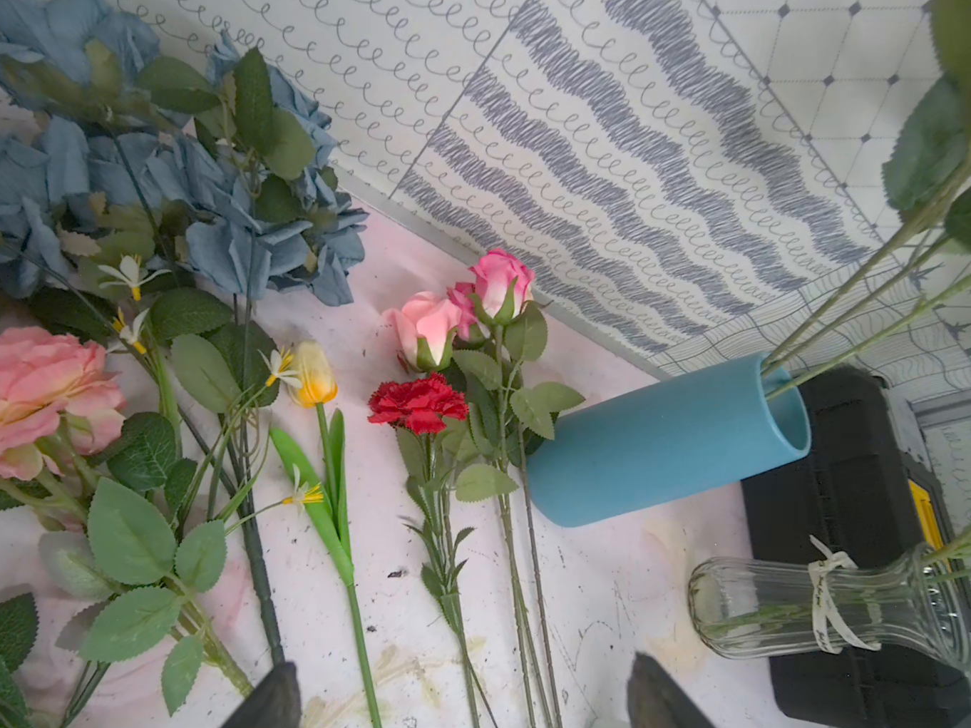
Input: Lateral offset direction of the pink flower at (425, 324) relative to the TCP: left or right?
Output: That's left.
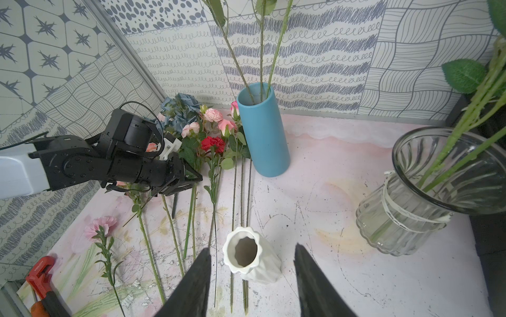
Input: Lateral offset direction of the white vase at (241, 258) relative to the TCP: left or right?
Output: That's left.
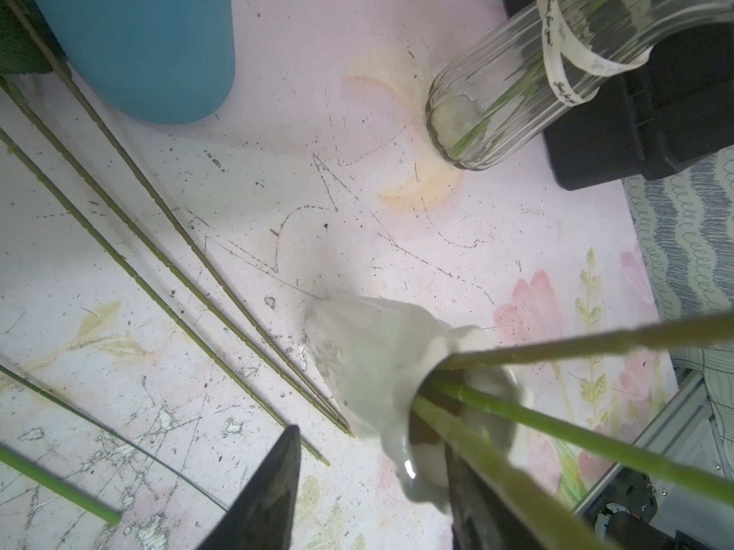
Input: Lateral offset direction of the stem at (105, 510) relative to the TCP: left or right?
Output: That's left.
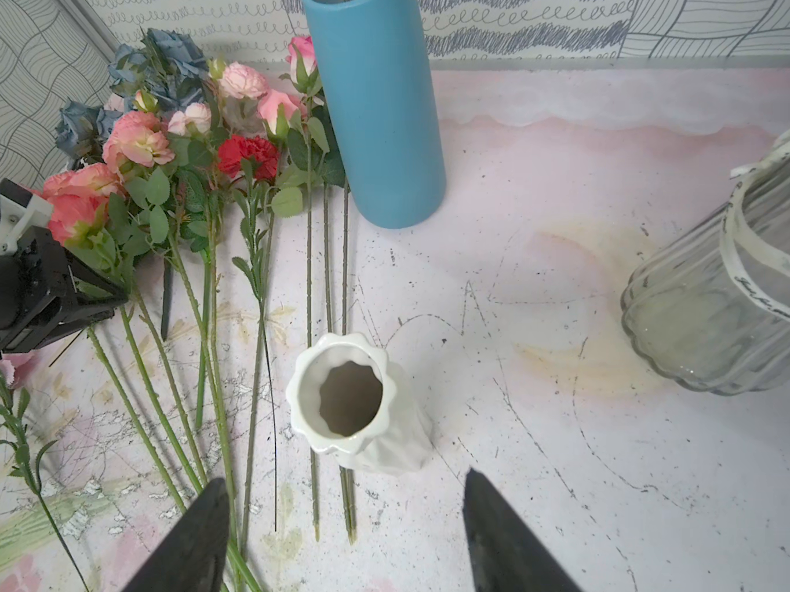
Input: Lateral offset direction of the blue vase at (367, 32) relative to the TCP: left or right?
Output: That's right.
